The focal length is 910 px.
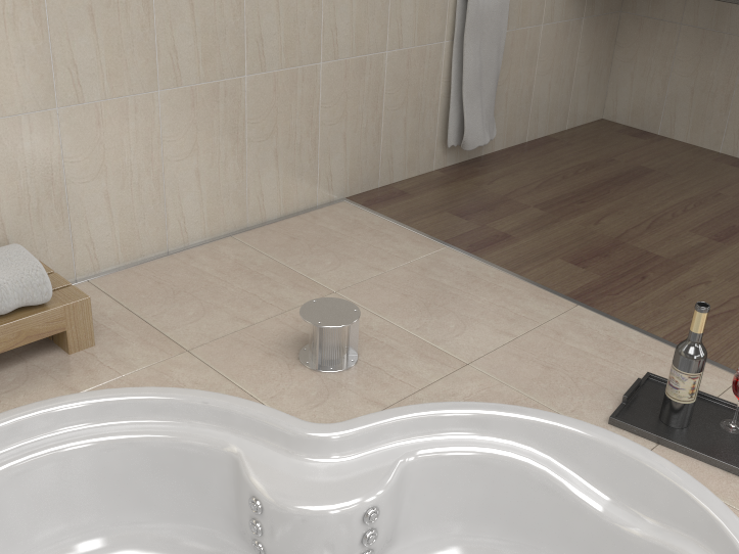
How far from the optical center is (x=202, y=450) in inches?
80.9

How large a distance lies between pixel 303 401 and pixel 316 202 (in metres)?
1.18

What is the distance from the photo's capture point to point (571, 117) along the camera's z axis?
13.5 feet

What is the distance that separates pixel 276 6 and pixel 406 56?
2.07 feet

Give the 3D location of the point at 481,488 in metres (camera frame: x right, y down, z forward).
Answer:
(0.26, 0.49, 2.11)

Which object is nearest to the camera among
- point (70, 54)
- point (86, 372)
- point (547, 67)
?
point (86, 372)

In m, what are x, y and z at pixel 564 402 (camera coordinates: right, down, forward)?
(0.47, 0.30, 2.16)

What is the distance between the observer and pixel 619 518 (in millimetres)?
1990

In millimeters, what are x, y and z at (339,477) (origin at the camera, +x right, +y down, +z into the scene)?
(-63, 432, 1948)

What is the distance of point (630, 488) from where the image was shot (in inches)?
78.5

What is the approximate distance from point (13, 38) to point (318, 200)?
3.96 feet

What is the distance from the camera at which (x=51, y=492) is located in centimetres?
203

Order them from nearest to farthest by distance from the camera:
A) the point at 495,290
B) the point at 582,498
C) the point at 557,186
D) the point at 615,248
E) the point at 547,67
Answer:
the point at 582,498 → the point at 495,290 → the point at 615,248 → the point at 557,186 → the point at 547,67

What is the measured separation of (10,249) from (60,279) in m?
0.15

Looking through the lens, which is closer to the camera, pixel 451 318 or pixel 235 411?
pixel 235 411

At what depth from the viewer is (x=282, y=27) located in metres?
2.78

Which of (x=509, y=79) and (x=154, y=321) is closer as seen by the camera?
(x=154, y=321)

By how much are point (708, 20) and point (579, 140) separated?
72cm

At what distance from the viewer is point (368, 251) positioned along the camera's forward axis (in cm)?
286

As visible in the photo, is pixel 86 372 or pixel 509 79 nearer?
pixel 86 372

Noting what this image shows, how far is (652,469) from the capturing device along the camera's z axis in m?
1.93

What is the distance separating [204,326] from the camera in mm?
2396

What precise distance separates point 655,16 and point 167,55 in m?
2.40
